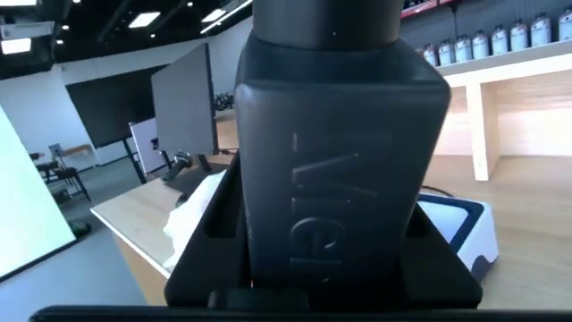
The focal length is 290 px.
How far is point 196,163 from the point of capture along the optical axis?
3.896 feet

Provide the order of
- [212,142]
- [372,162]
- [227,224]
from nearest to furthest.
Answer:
[372,162]
[227,224]
[212,142]

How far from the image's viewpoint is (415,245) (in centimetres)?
7.9

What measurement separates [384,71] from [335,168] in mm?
20

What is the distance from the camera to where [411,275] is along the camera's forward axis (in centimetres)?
7.1

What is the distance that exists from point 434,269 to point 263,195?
0.157 ft

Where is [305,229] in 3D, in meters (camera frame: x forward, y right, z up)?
(0.066, 0.004, -0.016)

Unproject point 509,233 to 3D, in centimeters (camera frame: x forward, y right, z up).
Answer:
(36.7, 28.2, -9.1)

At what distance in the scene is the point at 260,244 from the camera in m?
0.07

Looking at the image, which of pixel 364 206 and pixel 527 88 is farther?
pixel 527 88

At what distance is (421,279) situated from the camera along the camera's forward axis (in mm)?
71

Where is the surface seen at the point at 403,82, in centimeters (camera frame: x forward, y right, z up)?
(5.1, 2.0, 1.3)

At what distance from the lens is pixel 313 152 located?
56 mm

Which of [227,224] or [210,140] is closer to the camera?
[227,224]

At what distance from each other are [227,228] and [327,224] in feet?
0.11

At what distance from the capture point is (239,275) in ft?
0.23

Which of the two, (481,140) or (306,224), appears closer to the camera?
(306,224)

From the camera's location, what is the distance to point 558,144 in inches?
18.28

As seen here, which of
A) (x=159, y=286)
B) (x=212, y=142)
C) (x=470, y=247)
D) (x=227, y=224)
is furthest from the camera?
(x=159, y=286)

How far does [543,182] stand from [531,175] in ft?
0.07

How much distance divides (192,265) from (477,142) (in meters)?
0.51

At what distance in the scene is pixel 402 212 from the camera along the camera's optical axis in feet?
0.21

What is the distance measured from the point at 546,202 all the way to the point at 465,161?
163 millimetres
